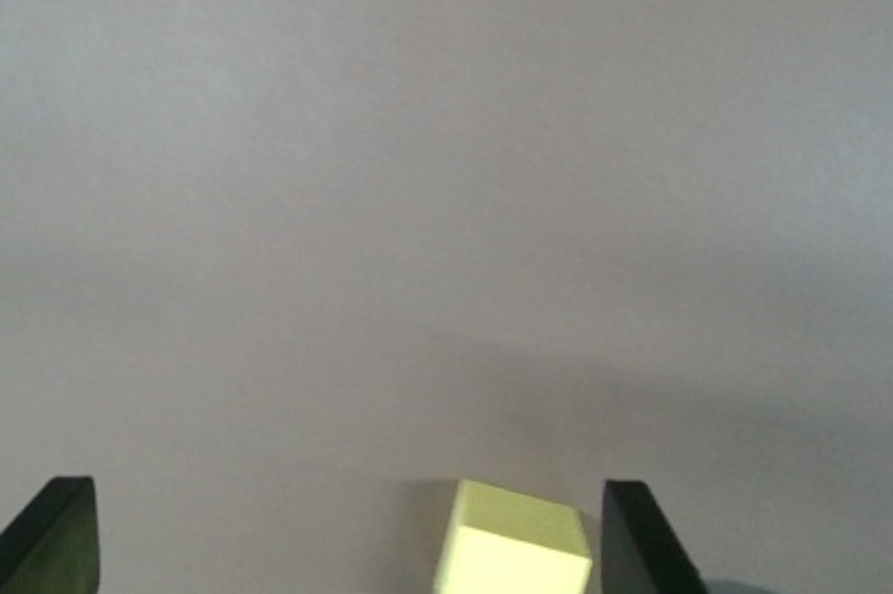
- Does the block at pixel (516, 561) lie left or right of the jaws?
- Right
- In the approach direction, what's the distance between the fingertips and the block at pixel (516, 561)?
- About 8.6 inches
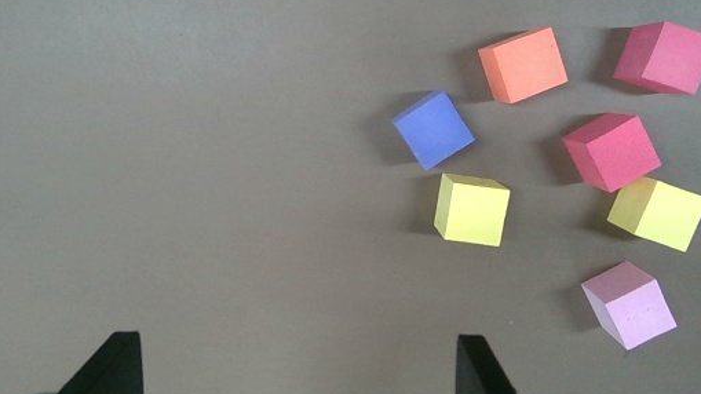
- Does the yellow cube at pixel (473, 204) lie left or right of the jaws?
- Right
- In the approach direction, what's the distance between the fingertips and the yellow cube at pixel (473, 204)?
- About 15.6 inches
